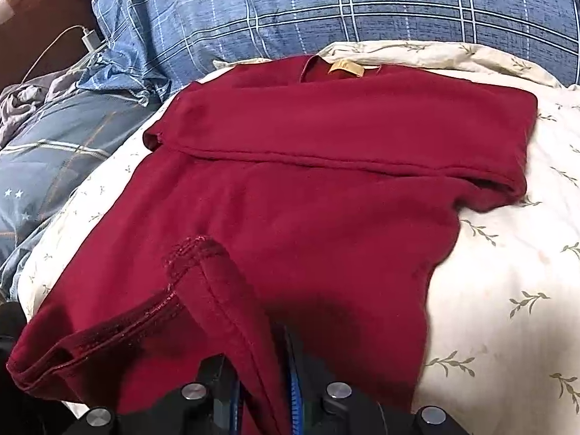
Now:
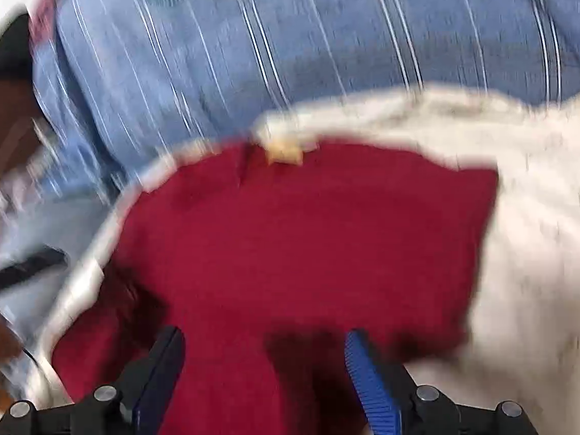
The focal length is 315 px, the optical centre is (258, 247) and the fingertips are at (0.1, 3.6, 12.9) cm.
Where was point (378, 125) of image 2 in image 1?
[435, 65]
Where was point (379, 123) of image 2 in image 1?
[435, 66]
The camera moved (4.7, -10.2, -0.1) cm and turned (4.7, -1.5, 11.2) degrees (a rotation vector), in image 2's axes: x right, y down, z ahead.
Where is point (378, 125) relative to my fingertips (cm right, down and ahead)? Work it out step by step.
In image 1: (435, 65)
Lens distortion: too large to triangulate
Depth ~ 29.2 cm
Right of the camera ~ 12.5 cm
Down from the camera ~ -12.6 cm
Offset = (right, down, depth) - fingertips = (12.5, -12.6, 29.2) - (0.1, 3.6, 12.9) = (12.4, -16.2, 16.3) cm
Between the fingers? no
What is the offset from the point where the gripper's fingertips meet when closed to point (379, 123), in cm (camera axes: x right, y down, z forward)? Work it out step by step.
In image 1: (435, 66)
Lens distortion: too large to triangulate
Depth ~ 29.1 cm
Right of the camera ~ 12.5 cm
Down from the camera ~ -12.8 cm
Offset = (right, down, depth) - fingertips = (12.5, -12.8, 29.1) - (0.1, 3.6, 12.9) = (12.4, -16.4, 16.2) cm
Between the fingers? no
